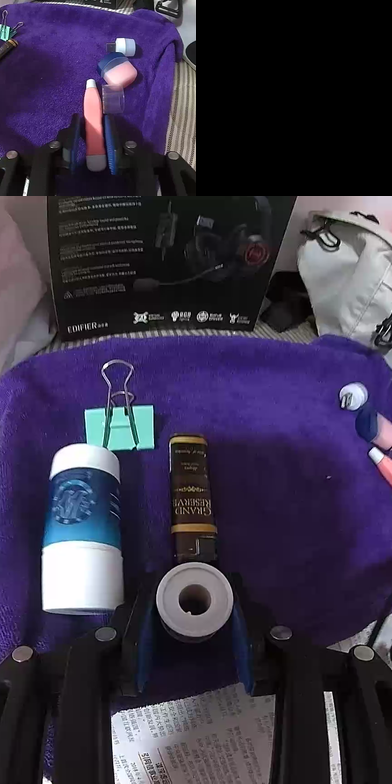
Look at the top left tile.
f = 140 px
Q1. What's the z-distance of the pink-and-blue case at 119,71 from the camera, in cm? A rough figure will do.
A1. 14 cm.

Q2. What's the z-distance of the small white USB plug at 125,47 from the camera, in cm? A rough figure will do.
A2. 16 cm.

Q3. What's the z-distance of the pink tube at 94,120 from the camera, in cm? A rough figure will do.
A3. 12 cm.

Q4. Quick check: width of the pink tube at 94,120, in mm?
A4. 14 mm.

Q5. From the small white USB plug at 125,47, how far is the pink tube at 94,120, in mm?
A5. 92 mm.

